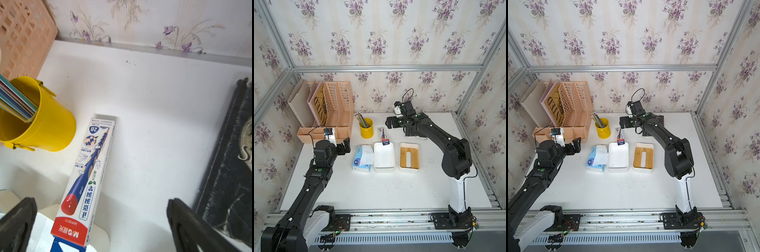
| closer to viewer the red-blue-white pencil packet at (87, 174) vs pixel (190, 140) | red-blue-white pencil packet at (87, 174) |
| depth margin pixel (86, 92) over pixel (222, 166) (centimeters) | 6.8 |
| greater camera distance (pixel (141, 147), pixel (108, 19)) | pixel (108, 19) |
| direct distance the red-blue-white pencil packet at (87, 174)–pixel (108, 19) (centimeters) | 30.9 |
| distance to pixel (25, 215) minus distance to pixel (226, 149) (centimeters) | -16.3 |
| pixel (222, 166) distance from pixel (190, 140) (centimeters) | 5.4 |
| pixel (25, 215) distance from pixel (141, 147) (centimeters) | 20.9 |
